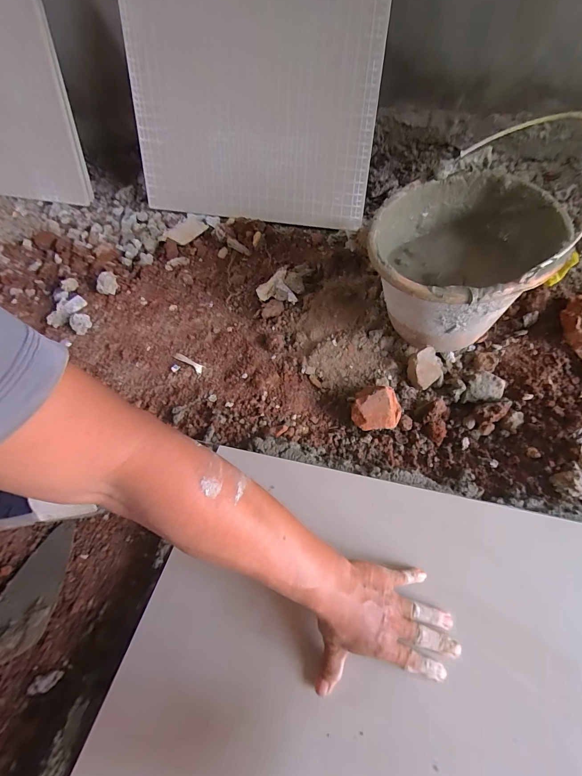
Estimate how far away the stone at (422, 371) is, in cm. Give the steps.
Edges: (408, 379), (440, 358)
Real span ~ 6.8 cm
Span in the image = sqrt((440 - 408)**2 + (379 - 358)**2) = 38 px
Focal length ~ 330 px
Depth = focal length * real span / span in the image = 330 * 6.8 / 38 = 59.1 cm
